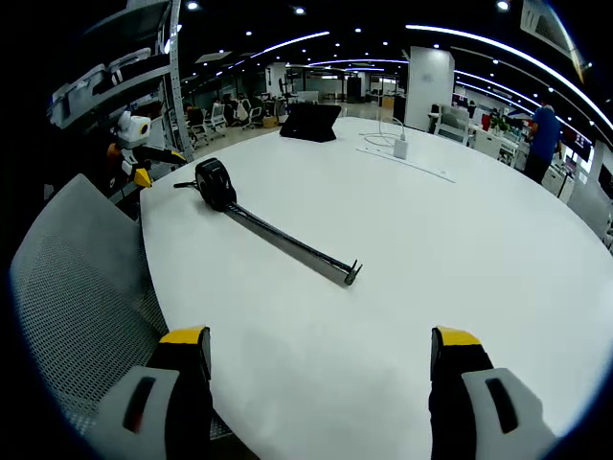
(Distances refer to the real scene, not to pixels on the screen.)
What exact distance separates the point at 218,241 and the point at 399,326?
0.256 meters

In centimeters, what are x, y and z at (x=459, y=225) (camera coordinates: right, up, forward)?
(24.4, 1.6, 27.9)

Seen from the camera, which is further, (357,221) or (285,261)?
(357,221)

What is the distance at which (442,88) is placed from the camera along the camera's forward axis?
340.5 centimetres

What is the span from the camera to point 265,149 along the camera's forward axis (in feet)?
1.948

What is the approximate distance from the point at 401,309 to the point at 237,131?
17.856 feet

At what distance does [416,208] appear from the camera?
317mm

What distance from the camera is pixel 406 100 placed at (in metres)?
4.234

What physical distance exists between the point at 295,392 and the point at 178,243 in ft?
0.885

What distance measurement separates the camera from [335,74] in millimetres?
5088

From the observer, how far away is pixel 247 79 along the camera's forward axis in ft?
15.784

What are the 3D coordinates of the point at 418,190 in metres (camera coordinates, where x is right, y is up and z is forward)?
(0.209, 0.091, 0.366)

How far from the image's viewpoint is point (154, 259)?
0.246 m

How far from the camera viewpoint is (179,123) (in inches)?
31.81

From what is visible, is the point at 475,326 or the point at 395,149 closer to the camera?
the point at 475,326

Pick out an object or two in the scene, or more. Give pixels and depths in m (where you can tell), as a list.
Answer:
- case (214, 183): 0.301 m
- grey mesh chair (77, 298)

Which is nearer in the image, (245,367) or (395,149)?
(245,367)

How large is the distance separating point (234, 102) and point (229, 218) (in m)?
5.749
